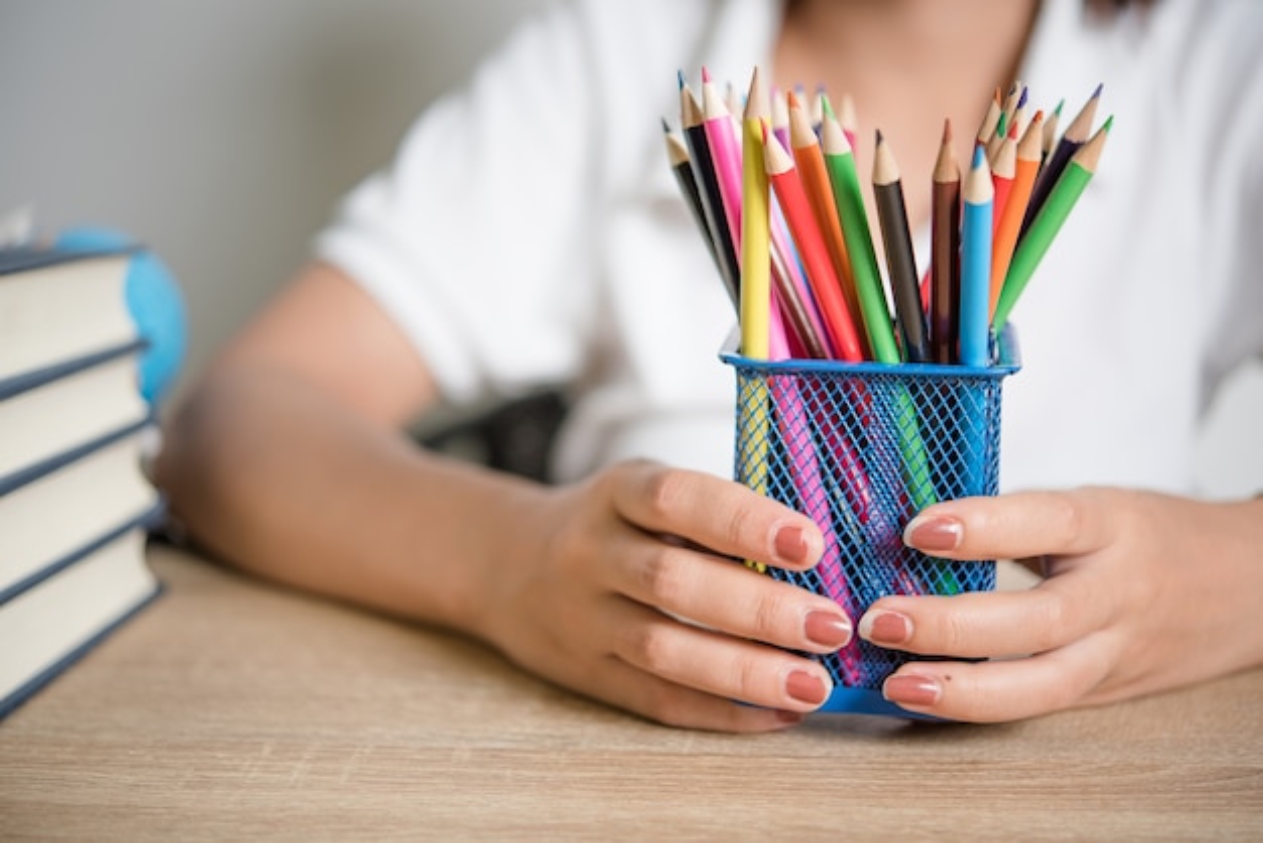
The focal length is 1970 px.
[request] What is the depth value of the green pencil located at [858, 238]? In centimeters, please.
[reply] ~55.6 cm
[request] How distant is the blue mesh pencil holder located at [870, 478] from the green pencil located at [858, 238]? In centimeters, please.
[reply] ~7.0 cm
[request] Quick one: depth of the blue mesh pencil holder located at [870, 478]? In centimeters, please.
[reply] ~57.1 cm
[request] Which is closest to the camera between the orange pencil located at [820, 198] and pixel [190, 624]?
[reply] the orange pencil located at [820, 198]
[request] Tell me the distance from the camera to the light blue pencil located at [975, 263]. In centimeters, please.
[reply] ~53.9 cm
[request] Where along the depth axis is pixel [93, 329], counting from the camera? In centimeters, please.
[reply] ~68.8 cm
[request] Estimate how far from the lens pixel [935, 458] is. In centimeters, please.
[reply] ~57.0 cm
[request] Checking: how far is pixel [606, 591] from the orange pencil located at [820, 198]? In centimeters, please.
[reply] ~14.6 cm
